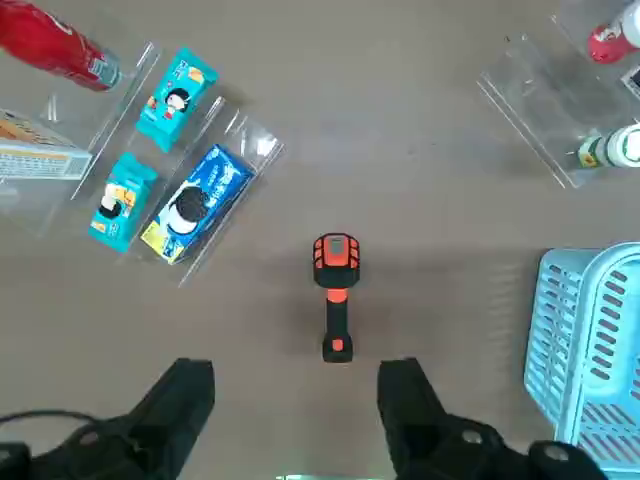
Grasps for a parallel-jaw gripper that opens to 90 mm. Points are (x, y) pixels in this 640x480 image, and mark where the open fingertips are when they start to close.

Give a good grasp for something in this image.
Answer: [[320, 298], [353, 299]]

